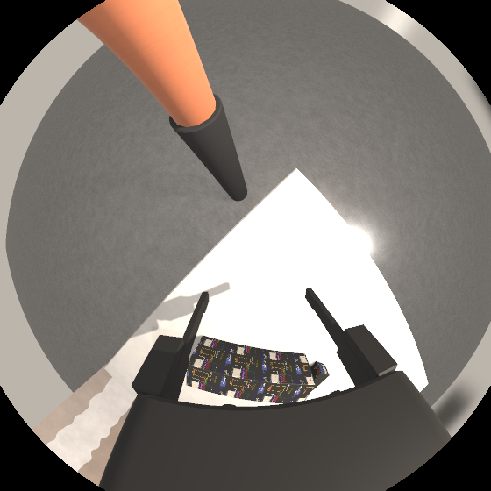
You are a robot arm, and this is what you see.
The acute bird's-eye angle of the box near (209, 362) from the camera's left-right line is 12°.
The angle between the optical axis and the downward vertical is 6°.
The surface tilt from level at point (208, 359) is 90°.
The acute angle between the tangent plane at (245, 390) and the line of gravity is 90°.
